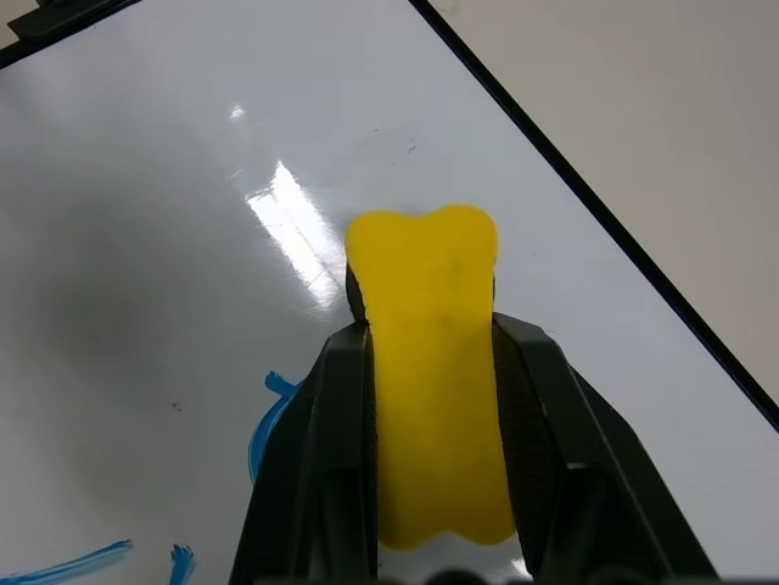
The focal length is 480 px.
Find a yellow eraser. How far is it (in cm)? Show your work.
Location: (422, 268)
Opposite edges: (419, 215), (439, 532)
Span in pixels = √((439 - 419)² + (532 - 215)²) = 318 px
Physical span ≈ 6.0 cm
Distance = focal length × physical span / span in pixels = 480 × 6.0 / 318 = 9.1 cm
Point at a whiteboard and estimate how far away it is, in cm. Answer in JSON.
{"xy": [196, 146], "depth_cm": 12.2}
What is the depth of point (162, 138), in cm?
12.2
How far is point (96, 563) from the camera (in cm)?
10.1
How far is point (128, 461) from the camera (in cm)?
10.5
